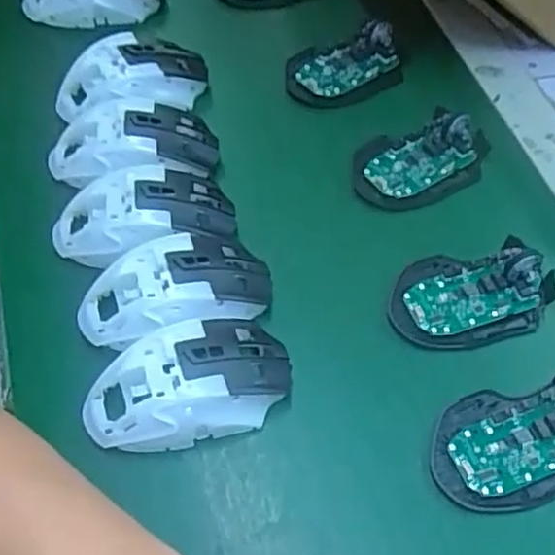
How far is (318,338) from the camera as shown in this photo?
1.430 feet

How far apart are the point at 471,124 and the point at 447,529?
32.1 cm

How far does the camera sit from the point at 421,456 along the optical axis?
0.378 meters

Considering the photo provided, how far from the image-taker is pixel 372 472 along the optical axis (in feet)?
1.231

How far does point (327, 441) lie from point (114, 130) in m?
0.268

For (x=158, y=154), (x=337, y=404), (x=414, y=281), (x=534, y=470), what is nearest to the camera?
(x=534, y=470)

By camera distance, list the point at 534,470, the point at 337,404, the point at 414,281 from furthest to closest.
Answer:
1. the point at 414,281
2. the point at 337,404
3. the point at 534,470

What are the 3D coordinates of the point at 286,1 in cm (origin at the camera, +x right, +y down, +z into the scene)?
(1.2, -25.3, 66.1)

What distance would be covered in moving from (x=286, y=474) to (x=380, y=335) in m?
0.113

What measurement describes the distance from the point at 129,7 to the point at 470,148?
32.3 centimetres

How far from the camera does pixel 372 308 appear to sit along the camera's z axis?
0.445 meters

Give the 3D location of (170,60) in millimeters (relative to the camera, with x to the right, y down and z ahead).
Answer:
(-80, -166, 562)

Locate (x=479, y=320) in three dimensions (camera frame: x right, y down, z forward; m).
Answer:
(0.135, 0.029, 0.433)

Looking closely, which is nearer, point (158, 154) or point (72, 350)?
point (72, 350)

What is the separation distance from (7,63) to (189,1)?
0.172 meters

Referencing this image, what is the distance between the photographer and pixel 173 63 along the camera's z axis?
561 mm

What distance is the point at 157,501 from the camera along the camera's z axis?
36.8 cm

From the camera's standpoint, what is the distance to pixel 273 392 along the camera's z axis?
39.1 centimetres

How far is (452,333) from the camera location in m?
0.428

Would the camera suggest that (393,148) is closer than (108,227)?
No

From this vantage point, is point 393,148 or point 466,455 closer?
point 466,455

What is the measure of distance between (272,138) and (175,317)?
0.207 meters

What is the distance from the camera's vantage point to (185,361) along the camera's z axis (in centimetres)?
38.3
